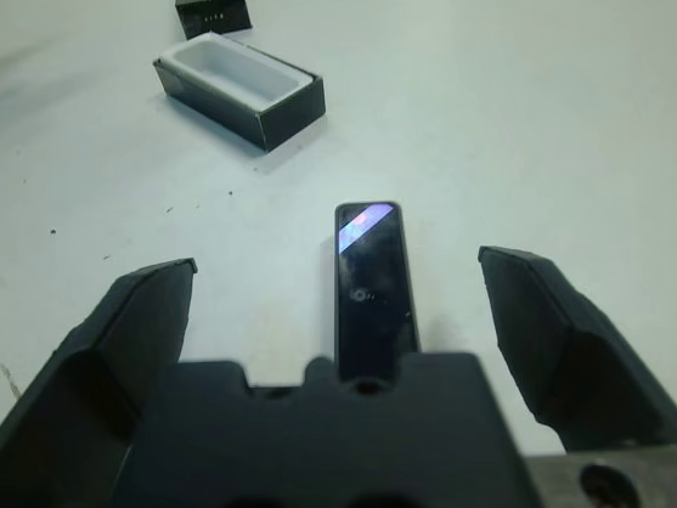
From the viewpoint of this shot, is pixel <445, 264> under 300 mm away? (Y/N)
Y.
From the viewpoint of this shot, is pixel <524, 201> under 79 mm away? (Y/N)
N.
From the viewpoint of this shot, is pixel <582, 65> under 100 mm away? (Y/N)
N.
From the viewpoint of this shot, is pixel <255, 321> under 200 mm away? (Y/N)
Y.
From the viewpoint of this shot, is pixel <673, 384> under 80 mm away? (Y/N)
N.
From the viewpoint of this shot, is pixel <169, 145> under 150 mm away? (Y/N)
N.
